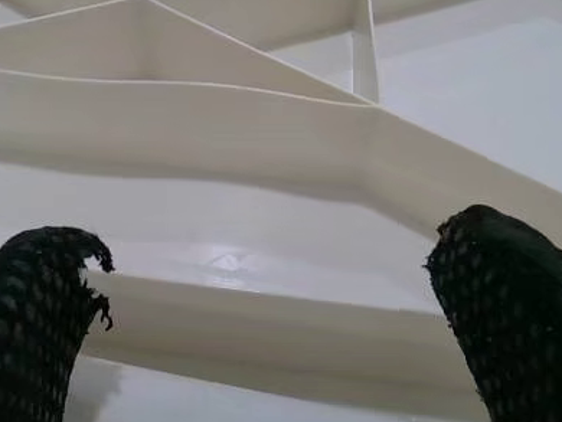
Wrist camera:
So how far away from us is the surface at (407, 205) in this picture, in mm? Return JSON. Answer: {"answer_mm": 179}
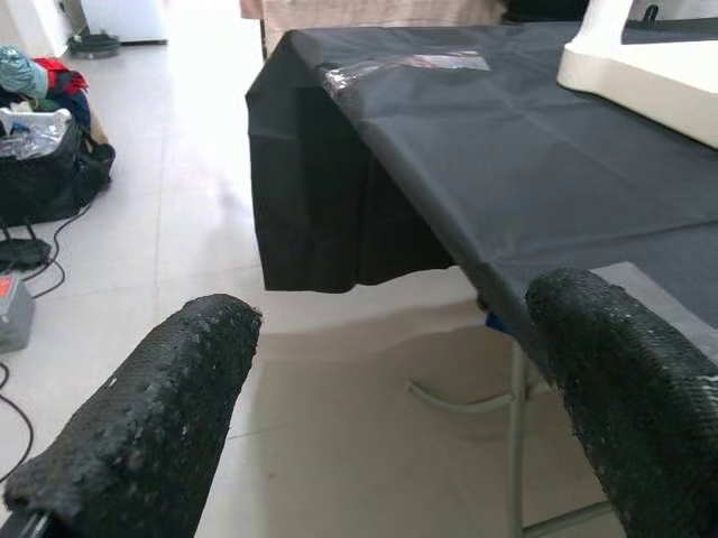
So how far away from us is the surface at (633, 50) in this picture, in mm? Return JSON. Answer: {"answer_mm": 443}
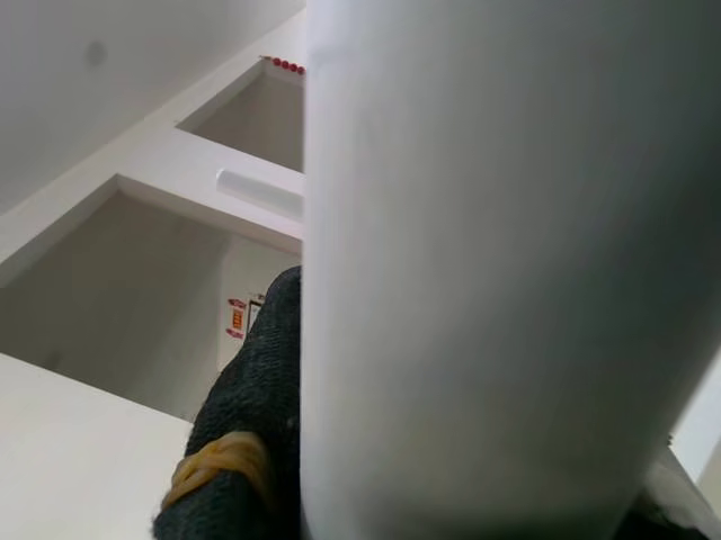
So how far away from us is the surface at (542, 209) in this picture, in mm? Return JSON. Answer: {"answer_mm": 46}
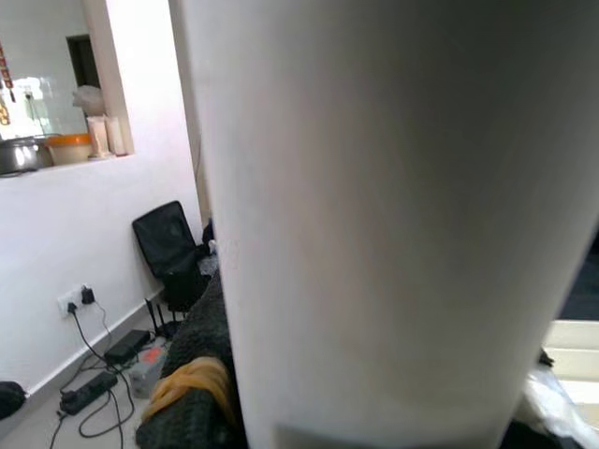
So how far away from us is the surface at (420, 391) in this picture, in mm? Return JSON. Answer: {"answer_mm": 62}
